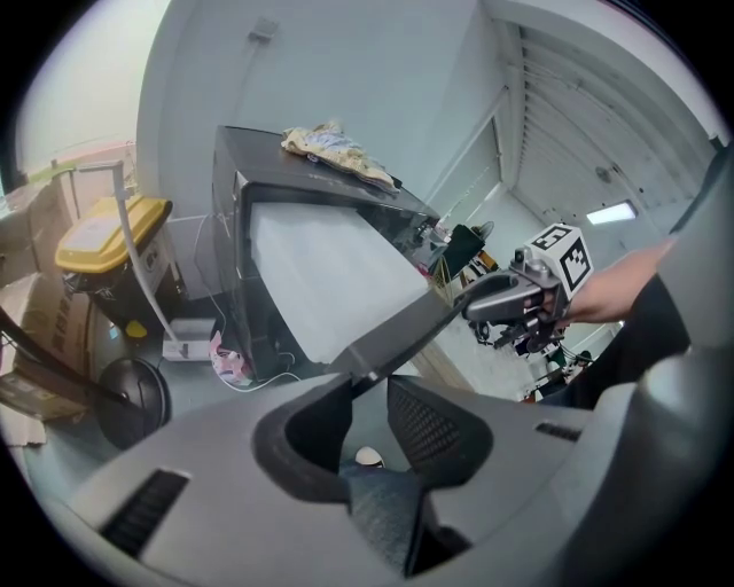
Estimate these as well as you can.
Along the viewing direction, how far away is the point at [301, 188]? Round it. 18cm
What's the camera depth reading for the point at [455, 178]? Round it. 220cm
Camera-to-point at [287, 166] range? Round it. 21cm
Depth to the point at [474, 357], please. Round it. 212cm
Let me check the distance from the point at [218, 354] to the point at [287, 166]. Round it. 68cm
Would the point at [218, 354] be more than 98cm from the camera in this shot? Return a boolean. false
